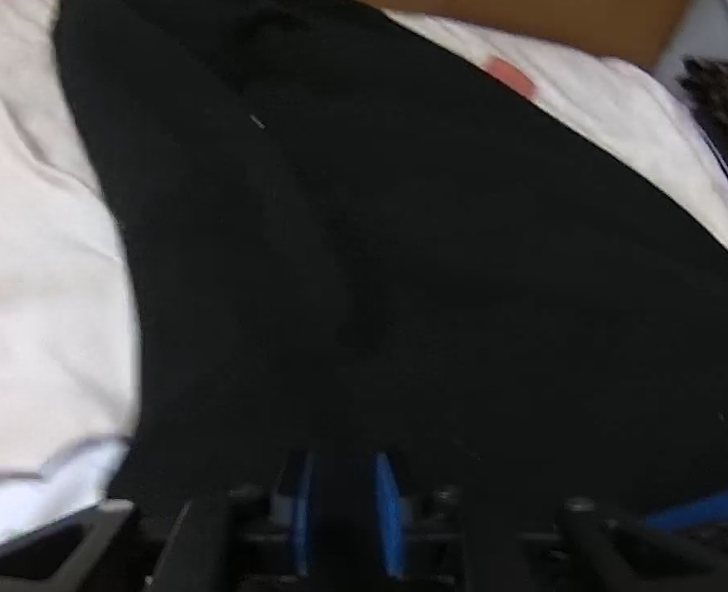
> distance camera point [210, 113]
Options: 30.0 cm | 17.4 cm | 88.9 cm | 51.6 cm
30.0 cm
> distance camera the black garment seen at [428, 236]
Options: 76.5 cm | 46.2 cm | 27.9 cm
27.9 cm
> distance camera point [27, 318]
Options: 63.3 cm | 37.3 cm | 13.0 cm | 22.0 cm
22.0 cm
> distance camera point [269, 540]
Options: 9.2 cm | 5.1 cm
9.2 cm
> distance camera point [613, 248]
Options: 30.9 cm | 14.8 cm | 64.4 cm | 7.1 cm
30.9 cm
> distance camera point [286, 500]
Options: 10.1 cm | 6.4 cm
10.1 cm
